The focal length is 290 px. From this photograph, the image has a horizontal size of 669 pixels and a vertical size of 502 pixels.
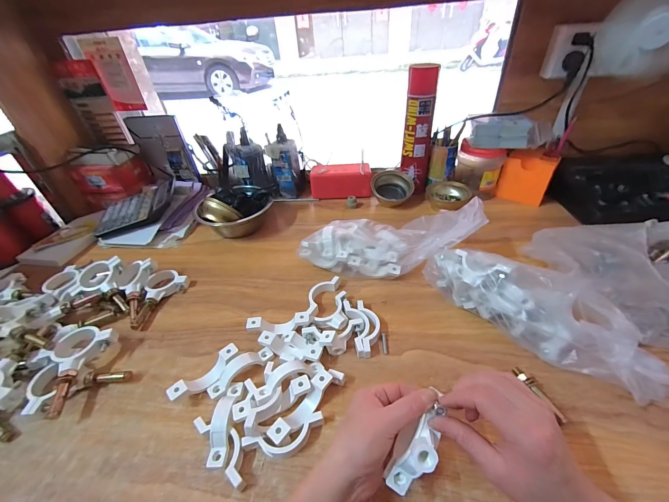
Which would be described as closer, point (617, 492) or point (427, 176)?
point (617, 492)

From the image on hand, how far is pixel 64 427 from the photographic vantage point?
35.0 centimetres

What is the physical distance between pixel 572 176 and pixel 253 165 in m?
0.721

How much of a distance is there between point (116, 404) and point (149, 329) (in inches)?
4.51

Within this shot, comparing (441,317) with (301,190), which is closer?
(441,317)

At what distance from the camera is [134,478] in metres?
0.306

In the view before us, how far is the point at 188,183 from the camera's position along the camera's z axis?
758 mm

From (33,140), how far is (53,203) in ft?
0.476

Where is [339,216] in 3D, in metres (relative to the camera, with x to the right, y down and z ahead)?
(0.013, -0.082, 0.681)

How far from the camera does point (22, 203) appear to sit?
658mm

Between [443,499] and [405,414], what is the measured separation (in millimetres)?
108

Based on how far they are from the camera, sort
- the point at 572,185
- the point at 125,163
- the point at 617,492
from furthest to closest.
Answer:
the point at 125,163, the point at 572,185, the point at 617,492

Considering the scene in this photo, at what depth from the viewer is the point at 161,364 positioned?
40.9 cm

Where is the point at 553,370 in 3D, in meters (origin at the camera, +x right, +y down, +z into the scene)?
(0.277, 0.150, 0.364)

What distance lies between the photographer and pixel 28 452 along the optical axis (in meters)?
0.331

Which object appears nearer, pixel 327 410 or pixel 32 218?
pixel 327 410

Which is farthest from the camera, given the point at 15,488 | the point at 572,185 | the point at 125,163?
the point at 125,163

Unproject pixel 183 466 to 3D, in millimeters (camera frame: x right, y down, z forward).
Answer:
(-162, 231, 310)

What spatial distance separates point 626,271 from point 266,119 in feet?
2.331

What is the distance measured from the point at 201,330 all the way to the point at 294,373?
0.178m

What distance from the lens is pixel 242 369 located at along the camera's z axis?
1.241 ft

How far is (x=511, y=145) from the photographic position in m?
0.602

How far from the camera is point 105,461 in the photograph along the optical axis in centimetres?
31.7
